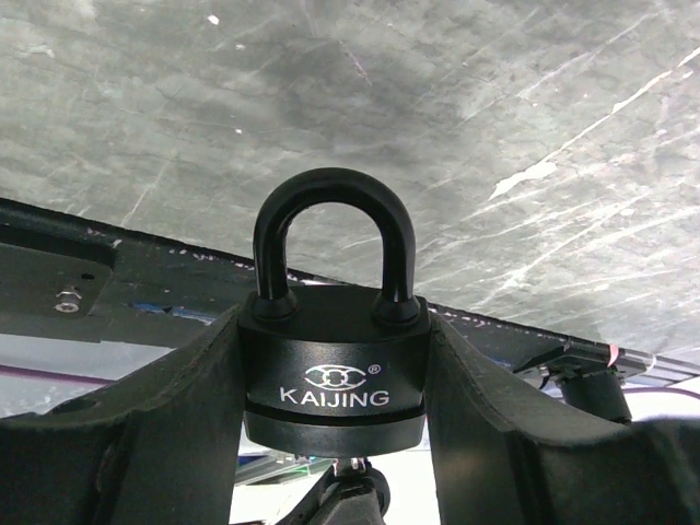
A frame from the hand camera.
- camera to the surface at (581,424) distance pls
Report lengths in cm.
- 6.5 cm.
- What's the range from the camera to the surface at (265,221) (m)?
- 0.118 m.
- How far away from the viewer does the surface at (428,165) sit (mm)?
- 207 mm.
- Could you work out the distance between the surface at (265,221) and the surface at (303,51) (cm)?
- 6.7 cm.
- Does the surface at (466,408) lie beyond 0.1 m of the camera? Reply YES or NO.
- NO.
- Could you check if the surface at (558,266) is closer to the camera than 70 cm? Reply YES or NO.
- YES.
